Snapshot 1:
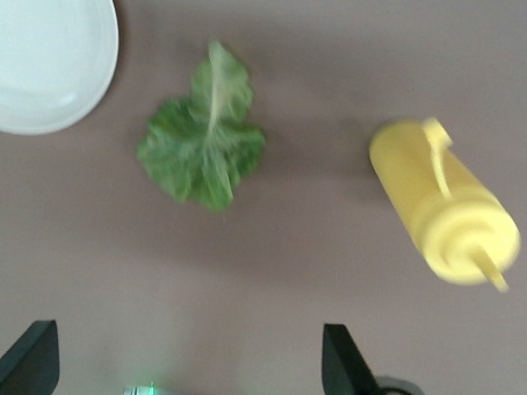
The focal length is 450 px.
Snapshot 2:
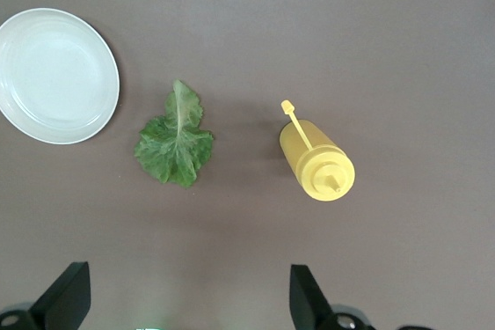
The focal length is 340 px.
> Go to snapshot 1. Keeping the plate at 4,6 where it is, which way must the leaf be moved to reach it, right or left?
left
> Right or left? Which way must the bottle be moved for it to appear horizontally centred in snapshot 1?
left
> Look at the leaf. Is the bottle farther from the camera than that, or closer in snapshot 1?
closer
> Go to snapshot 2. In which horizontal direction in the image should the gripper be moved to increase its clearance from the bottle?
left
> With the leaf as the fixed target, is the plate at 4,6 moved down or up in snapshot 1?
down
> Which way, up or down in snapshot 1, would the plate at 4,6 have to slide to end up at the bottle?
down
